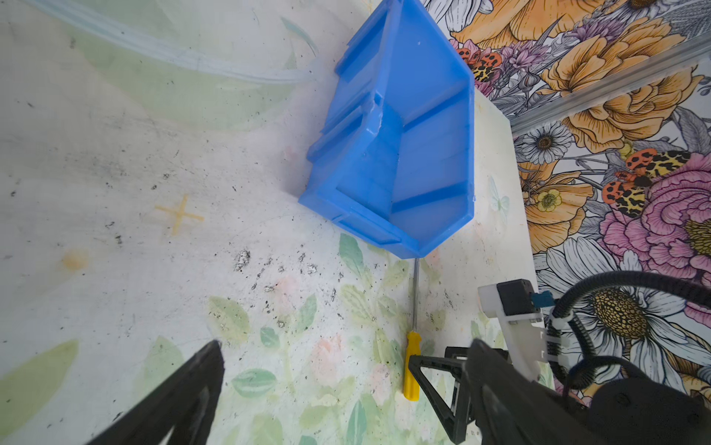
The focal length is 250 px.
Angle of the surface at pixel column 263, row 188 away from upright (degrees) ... 90
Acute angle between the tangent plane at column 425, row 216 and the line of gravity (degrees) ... 1
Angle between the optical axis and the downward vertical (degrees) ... 41
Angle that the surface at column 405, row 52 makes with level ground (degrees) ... 86
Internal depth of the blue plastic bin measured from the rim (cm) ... 11
